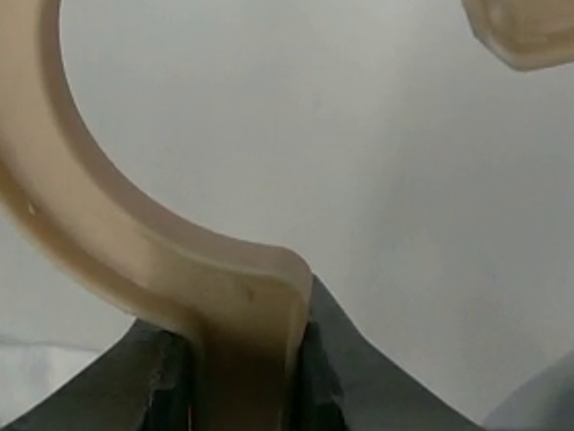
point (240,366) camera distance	11.2 cm
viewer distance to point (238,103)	59.3 cm
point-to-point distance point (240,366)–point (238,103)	49.3 cm
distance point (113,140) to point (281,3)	16.5 cm
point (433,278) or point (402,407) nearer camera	point (402,407)
